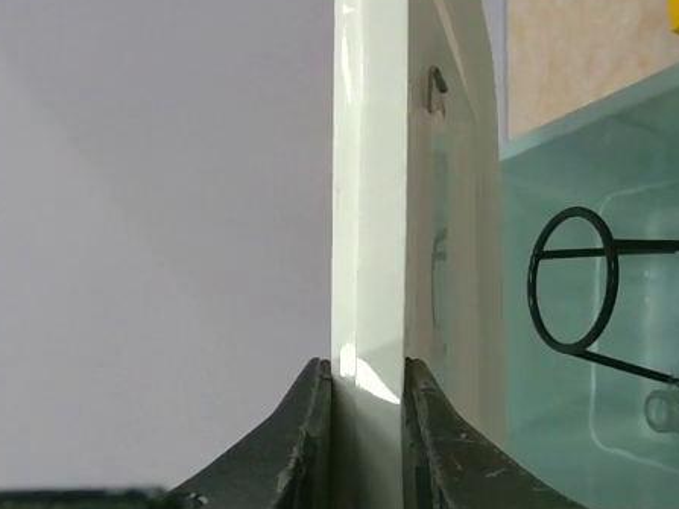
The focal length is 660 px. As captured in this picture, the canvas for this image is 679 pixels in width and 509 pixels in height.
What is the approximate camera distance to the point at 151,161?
63.9 cm

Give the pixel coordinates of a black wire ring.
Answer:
[573, 280]

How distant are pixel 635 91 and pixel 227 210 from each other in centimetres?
42.6

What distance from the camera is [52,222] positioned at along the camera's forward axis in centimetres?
60.8

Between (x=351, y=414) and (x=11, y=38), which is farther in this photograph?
(x=11, y=38)

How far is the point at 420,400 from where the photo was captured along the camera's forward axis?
11.4 centimetres

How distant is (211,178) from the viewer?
651mm

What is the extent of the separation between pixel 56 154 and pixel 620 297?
1.646ft

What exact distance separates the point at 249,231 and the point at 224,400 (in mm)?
164

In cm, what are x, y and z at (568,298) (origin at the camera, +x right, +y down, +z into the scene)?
(16.4, 3.2, 46.0)

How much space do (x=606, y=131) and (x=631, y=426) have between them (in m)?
0.218

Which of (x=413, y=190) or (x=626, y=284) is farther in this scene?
(x=626, y=284)

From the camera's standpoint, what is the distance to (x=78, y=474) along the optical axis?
57.8cm

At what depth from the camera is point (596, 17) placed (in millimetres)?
567

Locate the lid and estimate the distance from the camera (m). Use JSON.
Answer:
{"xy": [371, 158], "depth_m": 0.133}

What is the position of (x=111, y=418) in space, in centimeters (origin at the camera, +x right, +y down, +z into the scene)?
(-20.5, 14.8, 59.2)

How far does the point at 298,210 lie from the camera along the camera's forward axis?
0.667 m

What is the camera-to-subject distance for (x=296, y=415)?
0.107 m
